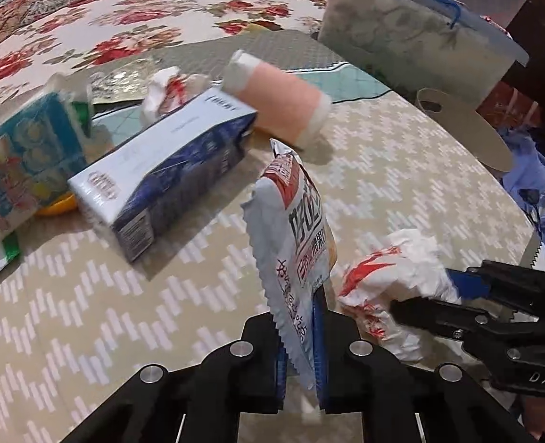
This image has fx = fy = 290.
Question: what's the real distance point (253, 277) to point (448, 344)
(Unit: centimetres)
Answer: Around 13.9 cm.

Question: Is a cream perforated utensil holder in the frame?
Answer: No.

Question: Measure point (328, 368) to point (301, 37), straight line. (Unit: centimetres)
Answer: Around 52.8 cm.

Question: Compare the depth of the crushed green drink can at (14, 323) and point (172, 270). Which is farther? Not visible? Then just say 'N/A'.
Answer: N/A

Question: Point to a crumpled bag, then give the depth in centimetres. Not visible? Then just say 'N/A'.
Answer: (383, 285), 14.0 cm

Question: Give the pixel coordinates of a carton. Not visible? Then just say 'N/A'.
Answer: (166, 177)

